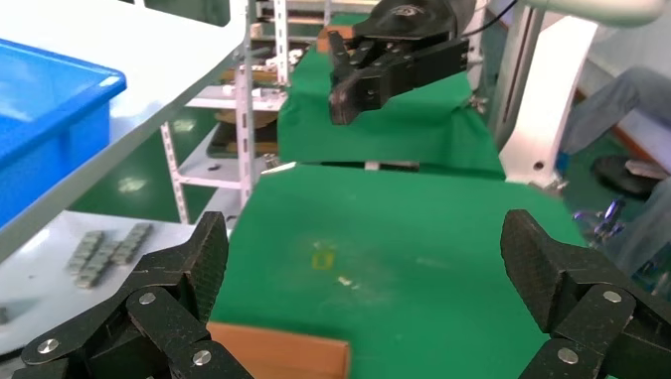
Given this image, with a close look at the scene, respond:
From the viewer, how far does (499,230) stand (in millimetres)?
730

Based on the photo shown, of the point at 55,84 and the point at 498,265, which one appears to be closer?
the point at 55,84

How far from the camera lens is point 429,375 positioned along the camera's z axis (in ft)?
1.665

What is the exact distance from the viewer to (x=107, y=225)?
0.936 metres

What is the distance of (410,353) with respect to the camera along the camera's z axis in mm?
533

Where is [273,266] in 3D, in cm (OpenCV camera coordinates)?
(-9.4, 11.8, 65.9)

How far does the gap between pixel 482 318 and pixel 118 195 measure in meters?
1.918

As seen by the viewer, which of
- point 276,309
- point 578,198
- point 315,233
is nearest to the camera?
point 276,309

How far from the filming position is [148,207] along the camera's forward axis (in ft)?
6.434

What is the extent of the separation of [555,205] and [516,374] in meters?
0.384

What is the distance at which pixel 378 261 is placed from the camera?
0.669 metres

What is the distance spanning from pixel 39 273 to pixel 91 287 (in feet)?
0.403

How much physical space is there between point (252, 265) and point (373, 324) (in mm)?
209

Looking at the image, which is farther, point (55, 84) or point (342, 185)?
point (342, 185)

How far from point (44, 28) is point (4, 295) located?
0.477m

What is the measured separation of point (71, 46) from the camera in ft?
1.913

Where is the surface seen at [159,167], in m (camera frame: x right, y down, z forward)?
(-0.925, -0.118, 2.266)

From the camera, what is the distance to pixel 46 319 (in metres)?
0.711

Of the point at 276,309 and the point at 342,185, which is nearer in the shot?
the point at 276,309

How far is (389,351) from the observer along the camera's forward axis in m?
0.534

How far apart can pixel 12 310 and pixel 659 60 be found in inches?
128.98

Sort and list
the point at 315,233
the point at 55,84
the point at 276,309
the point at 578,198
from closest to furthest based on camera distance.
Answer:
the point at 55,84 < the point at 276,309 < the point at 315,233 < the point at 578,198

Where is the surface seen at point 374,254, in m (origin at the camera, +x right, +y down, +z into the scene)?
(0.061, 0.103, 0.683)
